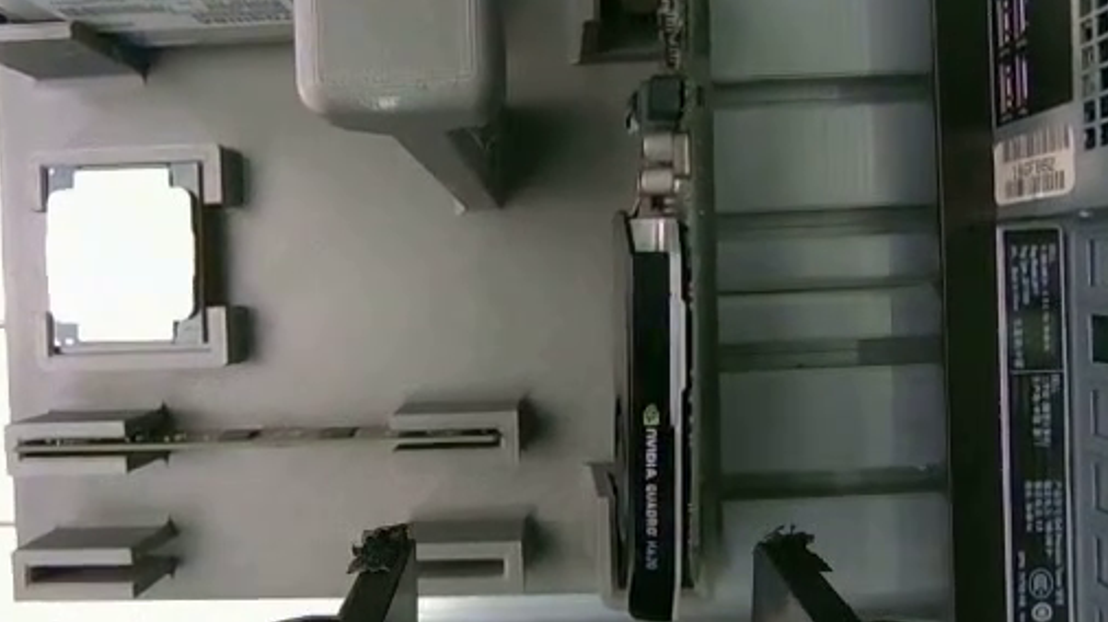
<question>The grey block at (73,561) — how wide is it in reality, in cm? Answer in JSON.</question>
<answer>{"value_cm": 2.1}</answer>
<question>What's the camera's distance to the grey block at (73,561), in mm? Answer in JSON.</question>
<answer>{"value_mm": 239}</answer>
